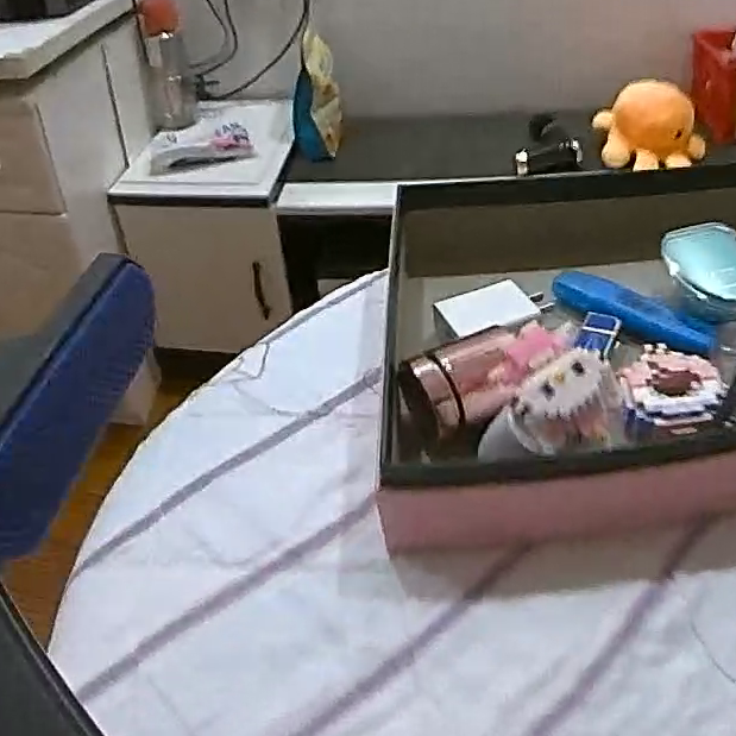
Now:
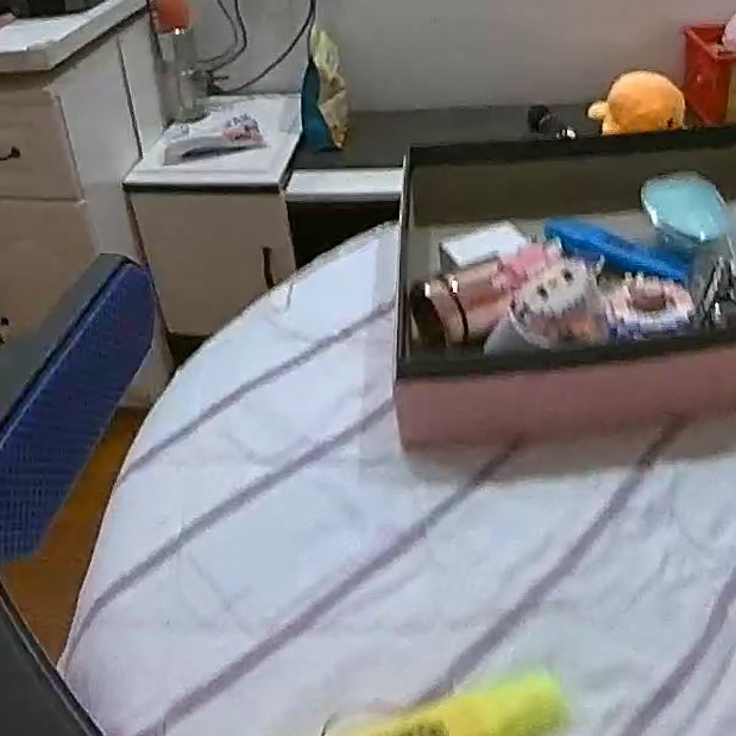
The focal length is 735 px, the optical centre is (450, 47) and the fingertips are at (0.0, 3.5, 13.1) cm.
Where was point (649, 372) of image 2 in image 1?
[672, 476]
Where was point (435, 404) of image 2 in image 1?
[424, 513]
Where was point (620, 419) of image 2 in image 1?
[637, 521]
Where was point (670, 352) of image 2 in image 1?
[695, 456]
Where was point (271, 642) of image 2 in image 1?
out of view
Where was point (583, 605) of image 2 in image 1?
out of view
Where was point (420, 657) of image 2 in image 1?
out of view
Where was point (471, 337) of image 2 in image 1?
[467, 424]
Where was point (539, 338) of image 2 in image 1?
[543, 443]
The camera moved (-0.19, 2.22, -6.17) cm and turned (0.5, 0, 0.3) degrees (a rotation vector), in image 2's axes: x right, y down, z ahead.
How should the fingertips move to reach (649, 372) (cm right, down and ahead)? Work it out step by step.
Match in image 1: (672, 476)
Lens distortion: too large to triangulate
Depth ≈ 30.6 cm
Right of the camera ≈ 9.2 cm
Down from the camera ≈ 15.0 cm
From the fingertips = (right, down, depth) - fingertips = (9.2, 15.0, 30.6) - (0.0, 3.5, 13.1) = (9.2, 11.5, 17.5) cm
Is that point where the fingertips would close? no
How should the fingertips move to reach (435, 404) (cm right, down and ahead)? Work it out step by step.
Match in image 1: (424, 513)
Lens distortion: too large to triangulate
Depth ≈ 30.6 cm
Right of the camera ≈ -0.7 cm
Down from the camera ≈ 16.3 cm
From the fingertips = (right, down, depth) - fingertips = (-0.7, 16.3, 30.6) - (0.0, 3.5, 13.1) = (-0.7, 12.8, 17.5) cm
Is that point where the fingertips would close? no
